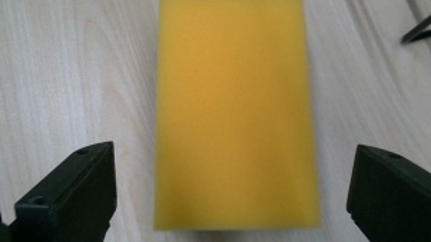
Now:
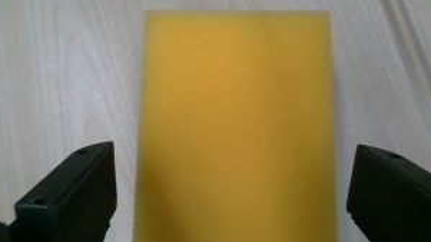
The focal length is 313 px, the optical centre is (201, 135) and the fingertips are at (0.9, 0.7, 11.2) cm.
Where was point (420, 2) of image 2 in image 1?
out of view
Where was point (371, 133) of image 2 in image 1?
[339, 94]
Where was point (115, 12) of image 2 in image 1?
[126, 0]
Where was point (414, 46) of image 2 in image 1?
[369, 26]
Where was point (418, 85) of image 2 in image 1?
[374, 56]
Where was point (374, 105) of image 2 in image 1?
[340, 72]
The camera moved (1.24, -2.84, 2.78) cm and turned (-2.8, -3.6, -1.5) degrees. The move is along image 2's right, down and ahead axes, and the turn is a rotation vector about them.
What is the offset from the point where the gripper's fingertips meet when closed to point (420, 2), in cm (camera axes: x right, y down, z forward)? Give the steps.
Same point in image 1: out of view, so can't triangulate
Estimated depth ≈ 14.7 cm
Right of the camera ≈ 10.4 cm
Down from the camera ≈ -6.4 cm
From the fingertips = (right, down, depth) − fingertips = (10.4, -6.4, 14.7) − (0.9, 0.7, 11.2) = (9.5, -7.1, 3.5) cm
Between the fingers? no
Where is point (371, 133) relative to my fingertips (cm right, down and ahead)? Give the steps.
Same point in image 1: (339, 94)
Lens distortion: small
Corrected for the turn = (339, 94) rotated by (2.8, 3.6, 1.5) degrees = (366, 81)
Disparity in y = 81 − 133 = -52 px
Pixels from centre = 81 − 135 = -54 px
Depth = (focal length × move down − pixels from centre × move ahead) / disparity = (313 × (-2.84) − (-54) × 2.78) / (-52) = (-888.92 − (-150.12)) / (-52) = -738.8 / (-52) = 14.2 cm
Right of the camera = (x − centre x) × depth / focal length = (371 − 201) × 14.2 / 313 = 7.7 cm
Down from the camera = (y − centre y) × depth / focal length = (133 − 135) × 14.2 / 313 = -0.1 cm
From the fingertips = (right, down, depth) − fingertips = (7.7, -0.1, 14.2) − (0.9, 0.7, 11.2) = (6.8, -0.8, 3.0) cm
Between the fingers? no
